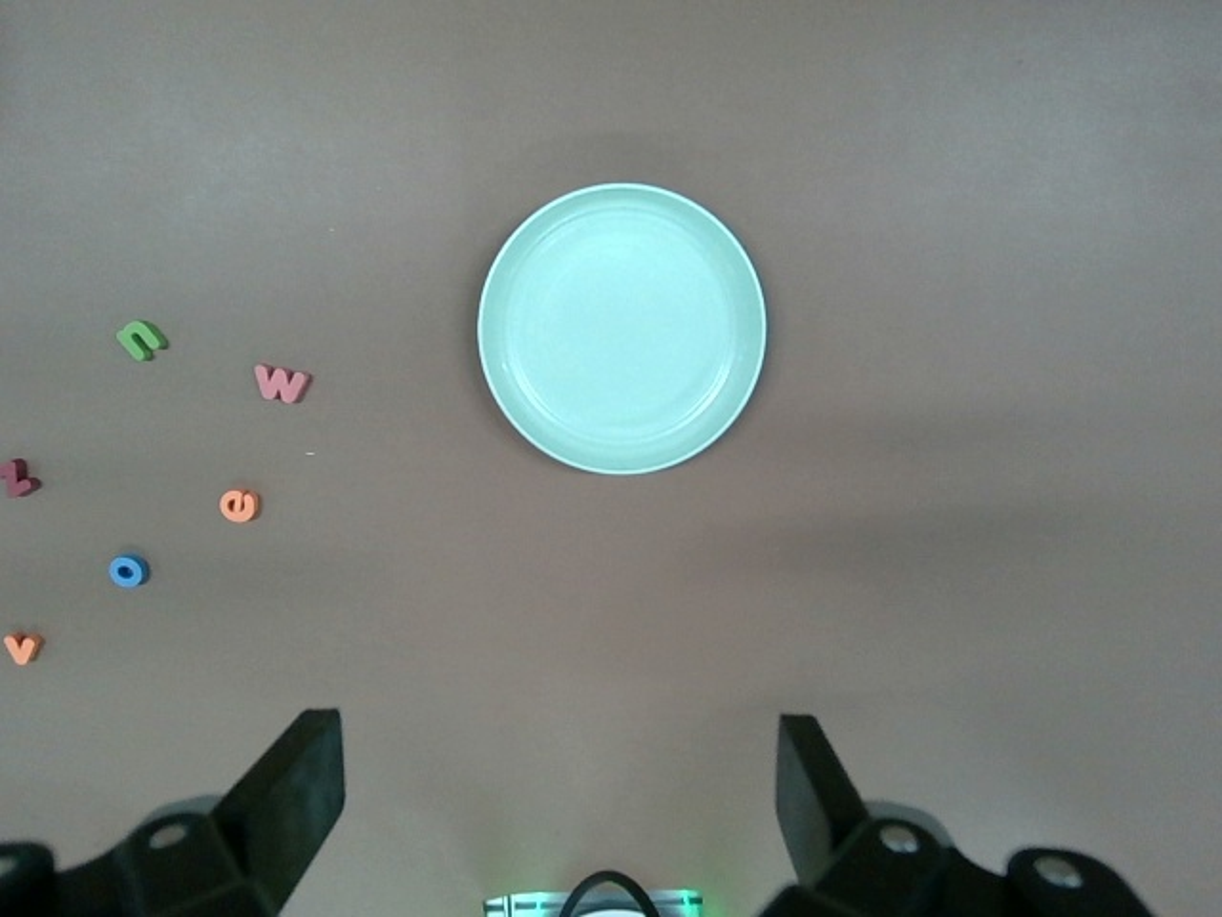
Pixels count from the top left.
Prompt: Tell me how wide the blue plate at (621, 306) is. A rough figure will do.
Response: 20 centimeters

